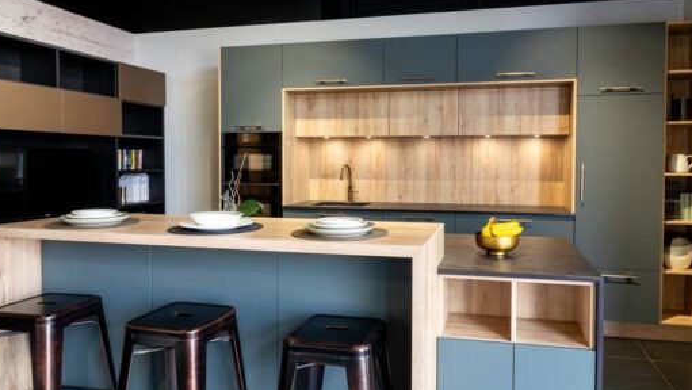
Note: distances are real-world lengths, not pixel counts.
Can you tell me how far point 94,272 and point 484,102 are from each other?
124 inches

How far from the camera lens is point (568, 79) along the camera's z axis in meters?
3.50

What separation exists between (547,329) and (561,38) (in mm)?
2565

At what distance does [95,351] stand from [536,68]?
345cm

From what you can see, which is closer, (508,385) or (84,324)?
(508,385)

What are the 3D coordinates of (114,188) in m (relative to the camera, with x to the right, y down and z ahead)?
(-2.17, -0.07, 4.64)

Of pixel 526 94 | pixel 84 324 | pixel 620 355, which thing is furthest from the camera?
pixel 526 94

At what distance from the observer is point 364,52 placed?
4028 millimetres

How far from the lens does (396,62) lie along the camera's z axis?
3.95 m

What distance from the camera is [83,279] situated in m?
2.37

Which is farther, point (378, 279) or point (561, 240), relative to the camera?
point (561, 240)

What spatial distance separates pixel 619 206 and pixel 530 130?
939 millimetres

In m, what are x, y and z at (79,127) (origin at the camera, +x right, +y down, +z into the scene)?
(-2.26, -0.58, 4.20)

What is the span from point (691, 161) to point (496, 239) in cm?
255

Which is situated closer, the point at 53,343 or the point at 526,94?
the point at 53,343

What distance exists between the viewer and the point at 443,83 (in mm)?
3837

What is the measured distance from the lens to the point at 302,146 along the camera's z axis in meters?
4.62

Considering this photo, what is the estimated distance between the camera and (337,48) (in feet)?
13.5

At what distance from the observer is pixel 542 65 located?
3573mm

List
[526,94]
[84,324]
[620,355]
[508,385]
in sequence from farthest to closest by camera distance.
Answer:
[526,94] → [620,355] → [84,324] → [508,385]

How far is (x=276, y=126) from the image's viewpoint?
14.2 ft

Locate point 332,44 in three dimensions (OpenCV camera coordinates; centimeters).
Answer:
(-11, -134, 411)

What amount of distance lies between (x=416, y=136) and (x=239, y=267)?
2456mm
